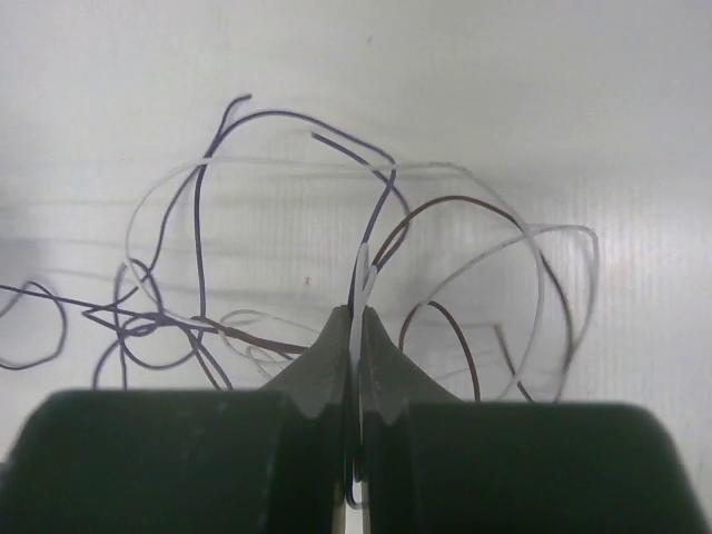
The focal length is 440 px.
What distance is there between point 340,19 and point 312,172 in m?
0.080

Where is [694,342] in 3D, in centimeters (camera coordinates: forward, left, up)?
(17.9, -13.6, -3.2)

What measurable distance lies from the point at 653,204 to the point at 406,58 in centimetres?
13.0

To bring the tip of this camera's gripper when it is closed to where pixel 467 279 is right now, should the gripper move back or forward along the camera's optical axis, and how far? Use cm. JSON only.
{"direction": "forward", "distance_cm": 5.9}

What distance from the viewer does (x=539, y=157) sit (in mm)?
198

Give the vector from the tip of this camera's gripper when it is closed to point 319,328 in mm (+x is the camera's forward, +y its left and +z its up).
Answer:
(85, 21, -16)

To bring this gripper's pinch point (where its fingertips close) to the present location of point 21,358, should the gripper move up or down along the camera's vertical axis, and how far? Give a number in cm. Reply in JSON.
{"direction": "down", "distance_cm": 4.9}

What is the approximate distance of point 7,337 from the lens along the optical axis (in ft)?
1.009

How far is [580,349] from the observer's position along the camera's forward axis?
0.193 meters

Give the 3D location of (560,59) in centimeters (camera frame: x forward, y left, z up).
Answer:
(19.5, -8.8, 9.1)

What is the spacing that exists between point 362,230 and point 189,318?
119 mm

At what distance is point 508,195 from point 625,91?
63 millimetres

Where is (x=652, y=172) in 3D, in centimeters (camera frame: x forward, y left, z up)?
(18.4, -12.2, 3.8)

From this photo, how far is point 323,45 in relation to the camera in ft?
0.758

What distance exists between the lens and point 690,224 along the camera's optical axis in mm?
180

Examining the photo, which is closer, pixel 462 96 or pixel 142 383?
pixel 462 96

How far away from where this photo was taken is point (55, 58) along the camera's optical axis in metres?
0.289

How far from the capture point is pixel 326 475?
5.7 cm

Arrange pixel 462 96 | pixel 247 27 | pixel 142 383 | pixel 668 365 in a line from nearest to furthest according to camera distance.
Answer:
pixel 668 365 → pixel 462 96 → pixel 247 27 → pixel 142 383

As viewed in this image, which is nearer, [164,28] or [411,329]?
[411,329]

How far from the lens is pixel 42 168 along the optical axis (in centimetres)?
29.4

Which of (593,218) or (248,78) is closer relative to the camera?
(593,218)

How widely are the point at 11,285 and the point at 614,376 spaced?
0.376 meters

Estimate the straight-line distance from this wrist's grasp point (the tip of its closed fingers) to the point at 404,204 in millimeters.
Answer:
87

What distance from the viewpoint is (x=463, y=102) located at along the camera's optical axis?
0.209 meters

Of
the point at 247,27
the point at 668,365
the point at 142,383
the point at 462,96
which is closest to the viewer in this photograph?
the point at 668,365

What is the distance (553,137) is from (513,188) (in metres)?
0.028
